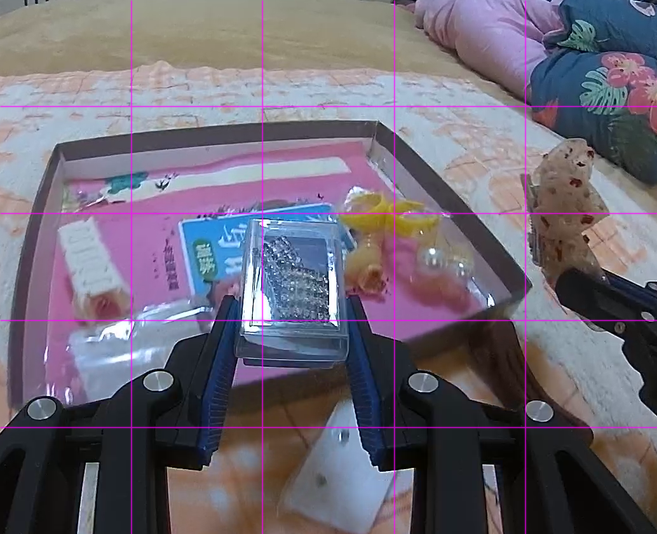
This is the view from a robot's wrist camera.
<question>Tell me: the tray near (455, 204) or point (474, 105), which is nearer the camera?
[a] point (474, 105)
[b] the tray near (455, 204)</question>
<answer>[b]</answer>
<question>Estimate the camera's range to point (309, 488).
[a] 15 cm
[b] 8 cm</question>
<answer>[a]</answer>
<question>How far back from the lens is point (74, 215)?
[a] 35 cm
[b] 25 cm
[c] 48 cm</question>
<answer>[b]</answer>
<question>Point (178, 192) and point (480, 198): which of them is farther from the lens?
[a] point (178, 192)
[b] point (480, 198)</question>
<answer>[b]</answer>
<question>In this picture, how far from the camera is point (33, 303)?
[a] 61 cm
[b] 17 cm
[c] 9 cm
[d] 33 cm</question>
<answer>[b]</answer>
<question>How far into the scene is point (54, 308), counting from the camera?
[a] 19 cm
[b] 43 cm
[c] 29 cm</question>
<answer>[a]</answer>
